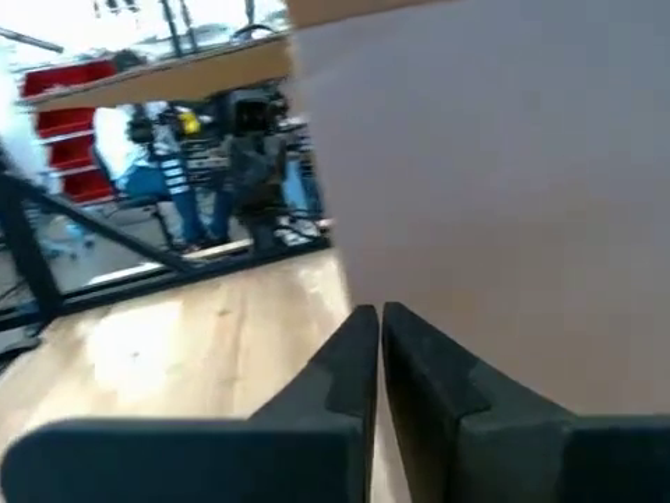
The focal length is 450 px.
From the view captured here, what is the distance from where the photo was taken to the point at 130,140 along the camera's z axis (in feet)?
8.221

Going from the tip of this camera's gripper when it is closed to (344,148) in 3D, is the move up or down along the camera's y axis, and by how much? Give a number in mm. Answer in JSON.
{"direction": "up", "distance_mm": 61}

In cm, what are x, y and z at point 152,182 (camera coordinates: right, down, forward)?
(-105.6, -40.1, 264.4)

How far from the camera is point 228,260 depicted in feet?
2.517

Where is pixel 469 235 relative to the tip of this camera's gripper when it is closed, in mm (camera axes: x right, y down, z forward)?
(46, -26, 85)

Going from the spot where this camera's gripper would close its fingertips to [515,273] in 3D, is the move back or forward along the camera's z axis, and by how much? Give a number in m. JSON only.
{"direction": "forward", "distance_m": 0.088}

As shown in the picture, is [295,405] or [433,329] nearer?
[295,405]

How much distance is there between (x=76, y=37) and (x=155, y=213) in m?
1.428

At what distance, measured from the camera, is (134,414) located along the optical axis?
0.436 metres

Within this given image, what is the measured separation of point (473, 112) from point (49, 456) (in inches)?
7.15

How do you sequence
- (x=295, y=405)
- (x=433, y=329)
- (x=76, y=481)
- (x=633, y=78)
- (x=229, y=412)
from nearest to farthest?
1. (x=76, y=481)
2. (x=295, y=405)
3. (x=433, y=329)
4. (x=633, y=78)
5. (x=229, y=412)

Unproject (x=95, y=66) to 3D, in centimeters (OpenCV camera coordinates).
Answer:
(-165.5, -128.0, 314.1)

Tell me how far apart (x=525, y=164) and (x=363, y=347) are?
0.456ft

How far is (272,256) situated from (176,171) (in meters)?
1.967

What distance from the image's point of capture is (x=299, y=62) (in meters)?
0.177

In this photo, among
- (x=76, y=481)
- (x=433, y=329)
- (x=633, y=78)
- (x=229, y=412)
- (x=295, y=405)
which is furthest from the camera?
(x=229, y=412)

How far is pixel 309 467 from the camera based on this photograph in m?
0.034

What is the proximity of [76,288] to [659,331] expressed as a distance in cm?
84.1

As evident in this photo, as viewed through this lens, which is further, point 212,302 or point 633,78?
point 212,302

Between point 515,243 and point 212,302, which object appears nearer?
point 515,243

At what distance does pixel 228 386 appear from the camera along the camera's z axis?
17.45 inches

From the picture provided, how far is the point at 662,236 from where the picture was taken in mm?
191

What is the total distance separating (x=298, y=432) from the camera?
0.113 feet

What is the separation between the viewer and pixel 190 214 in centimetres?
256.9

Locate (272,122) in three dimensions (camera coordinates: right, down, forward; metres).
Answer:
(-0.082, -0.171, 0.602)

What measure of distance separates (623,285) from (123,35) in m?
3.562

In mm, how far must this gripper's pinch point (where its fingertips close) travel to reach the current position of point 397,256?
90
